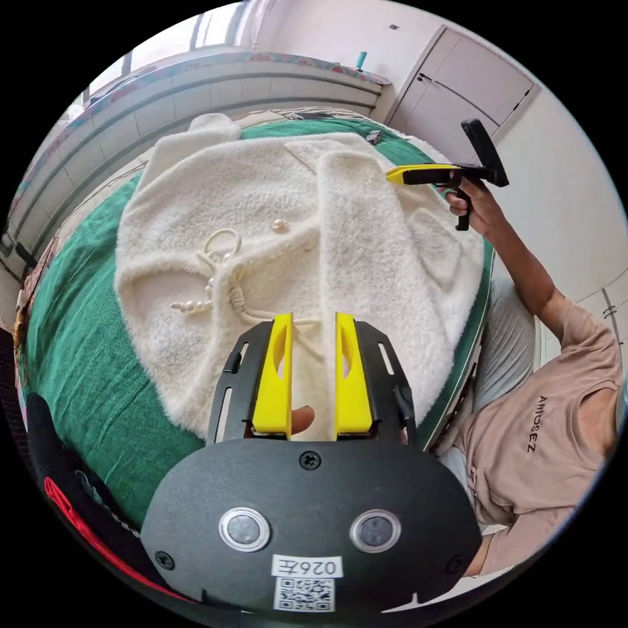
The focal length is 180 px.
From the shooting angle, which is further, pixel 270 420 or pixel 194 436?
pixel 194 436

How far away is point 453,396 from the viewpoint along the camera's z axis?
24.3 centimetres

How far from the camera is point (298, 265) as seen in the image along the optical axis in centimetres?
23.3

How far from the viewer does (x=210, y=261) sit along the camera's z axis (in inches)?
7.48

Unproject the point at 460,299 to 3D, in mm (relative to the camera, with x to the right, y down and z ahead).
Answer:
(264, -38, 277)

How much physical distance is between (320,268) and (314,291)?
0.03m

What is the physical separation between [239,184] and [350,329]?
0.983 feet

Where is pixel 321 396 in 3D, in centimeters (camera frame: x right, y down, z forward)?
(0.4, 8.0, 18.6)

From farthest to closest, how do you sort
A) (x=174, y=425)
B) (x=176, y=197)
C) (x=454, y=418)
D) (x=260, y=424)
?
(x=454, y=418)
(x=176, y=197)
(x=174, y=425)
(x=260, y=424)

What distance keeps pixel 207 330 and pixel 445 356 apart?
11.83 inches

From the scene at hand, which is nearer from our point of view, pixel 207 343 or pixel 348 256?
pixel 207 343

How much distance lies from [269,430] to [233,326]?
14.5 cm

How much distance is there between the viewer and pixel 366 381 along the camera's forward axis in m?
0.08

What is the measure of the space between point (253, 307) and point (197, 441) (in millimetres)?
167

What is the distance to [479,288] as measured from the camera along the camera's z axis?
1.064ft

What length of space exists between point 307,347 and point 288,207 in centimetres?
21.2

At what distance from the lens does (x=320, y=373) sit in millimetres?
194

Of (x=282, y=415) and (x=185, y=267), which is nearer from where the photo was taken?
(x=282, y=415)

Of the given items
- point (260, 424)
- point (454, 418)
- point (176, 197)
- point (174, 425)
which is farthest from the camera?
point (454, 418)

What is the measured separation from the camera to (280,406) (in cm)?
6.9

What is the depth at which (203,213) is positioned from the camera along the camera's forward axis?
211 millimetres

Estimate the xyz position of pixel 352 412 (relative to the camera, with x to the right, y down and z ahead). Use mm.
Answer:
(14, 37, 67)

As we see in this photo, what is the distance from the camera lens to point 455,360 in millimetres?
259
